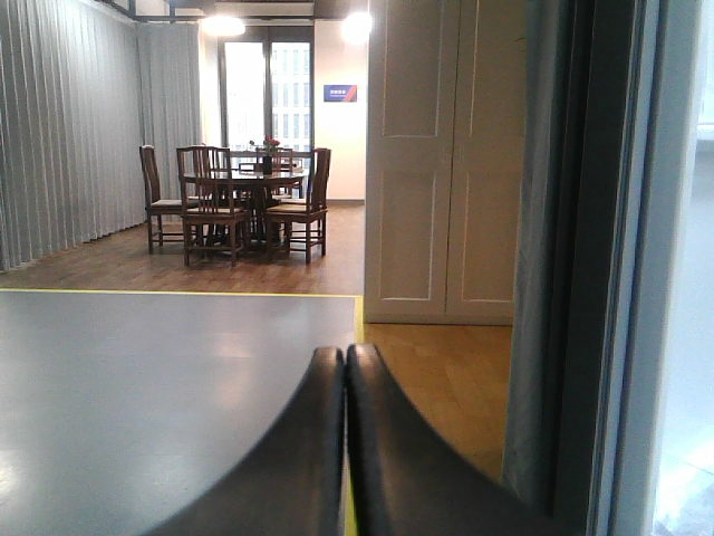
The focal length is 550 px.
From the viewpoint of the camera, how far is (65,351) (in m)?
3.049

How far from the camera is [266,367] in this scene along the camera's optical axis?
2.802 m

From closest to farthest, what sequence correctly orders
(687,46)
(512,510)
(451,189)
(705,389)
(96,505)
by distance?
(512,510) → (687,46) → (705,389) → (96,505) → (451,189)

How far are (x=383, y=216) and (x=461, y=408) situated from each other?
1372 millimetres

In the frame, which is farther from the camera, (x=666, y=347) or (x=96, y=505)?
(x=96, y=505)

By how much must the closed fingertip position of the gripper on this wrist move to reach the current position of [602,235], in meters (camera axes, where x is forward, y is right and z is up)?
(0.384, 0.236, 0.038)

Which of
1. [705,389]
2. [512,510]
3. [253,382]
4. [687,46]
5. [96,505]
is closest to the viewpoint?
[512,510]

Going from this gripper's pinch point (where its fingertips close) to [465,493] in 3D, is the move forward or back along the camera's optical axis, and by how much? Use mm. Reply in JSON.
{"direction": "back", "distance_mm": 55}

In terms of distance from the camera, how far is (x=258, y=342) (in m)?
3.167

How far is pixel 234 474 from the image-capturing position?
7.0cm

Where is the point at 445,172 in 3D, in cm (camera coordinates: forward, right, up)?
(332.5, 61.4, 43.3)

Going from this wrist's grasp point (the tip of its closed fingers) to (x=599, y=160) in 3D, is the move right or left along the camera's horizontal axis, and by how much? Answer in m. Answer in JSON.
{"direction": "right", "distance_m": 0.230}

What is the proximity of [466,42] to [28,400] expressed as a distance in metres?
2.895

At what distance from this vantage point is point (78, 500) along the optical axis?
177.7 centimetres

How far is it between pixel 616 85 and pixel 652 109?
0.036m

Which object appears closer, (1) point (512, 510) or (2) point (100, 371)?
(1) point (512, 510)

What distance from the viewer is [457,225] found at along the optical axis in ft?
11.101

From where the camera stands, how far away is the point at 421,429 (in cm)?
8.4

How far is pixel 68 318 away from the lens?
360.8 cm

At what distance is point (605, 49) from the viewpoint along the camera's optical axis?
48.0 centimetres

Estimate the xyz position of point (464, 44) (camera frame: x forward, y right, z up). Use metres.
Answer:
(3.181, 0.693, 1.150)

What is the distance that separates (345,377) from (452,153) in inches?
130.36

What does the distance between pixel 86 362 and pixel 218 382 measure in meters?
0.790

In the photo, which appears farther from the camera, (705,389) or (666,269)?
(705,389)

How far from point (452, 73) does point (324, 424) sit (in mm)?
3353

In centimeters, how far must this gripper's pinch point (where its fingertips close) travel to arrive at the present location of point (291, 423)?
3.7

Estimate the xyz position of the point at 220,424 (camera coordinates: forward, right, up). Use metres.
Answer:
(2.243, -0.501, -0.732)
